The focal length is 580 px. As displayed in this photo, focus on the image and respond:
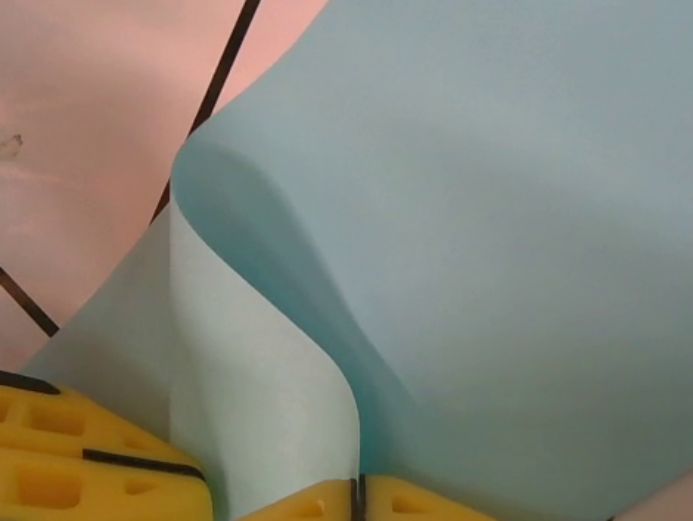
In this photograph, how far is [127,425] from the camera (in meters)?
0.112

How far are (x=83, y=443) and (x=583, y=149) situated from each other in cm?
9.4

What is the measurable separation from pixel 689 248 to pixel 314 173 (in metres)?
0.061

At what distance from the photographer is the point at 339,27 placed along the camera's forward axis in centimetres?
10.8

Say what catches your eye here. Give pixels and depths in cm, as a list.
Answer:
- sheet [540, 232]: 8.5 cm

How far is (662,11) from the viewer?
8.1cm

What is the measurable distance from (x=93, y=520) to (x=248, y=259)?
5.2 cm

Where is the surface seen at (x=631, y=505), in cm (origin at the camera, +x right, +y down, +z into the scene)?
(3.8, 3.2, 7.5)

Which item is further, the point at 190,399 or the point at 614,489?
the point at 190,399

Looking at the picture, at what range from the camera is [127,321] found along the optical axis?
129 mm

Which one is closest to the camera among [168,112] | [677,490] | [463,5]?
[677,490]

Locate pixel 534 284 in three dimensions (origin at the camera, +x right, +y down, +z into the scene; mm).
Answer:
(27, 4, 85)

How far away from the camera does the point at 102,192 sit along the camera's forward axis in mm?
138

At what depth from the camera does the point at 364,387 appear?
0.318 ft

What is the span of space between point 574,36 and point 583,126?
1.4 cm

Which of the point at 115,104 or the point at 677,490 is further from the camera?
the point at 115,104

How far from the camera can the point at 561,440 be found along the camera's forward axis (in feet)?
0.263

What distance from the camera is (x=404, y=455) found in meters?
0.092
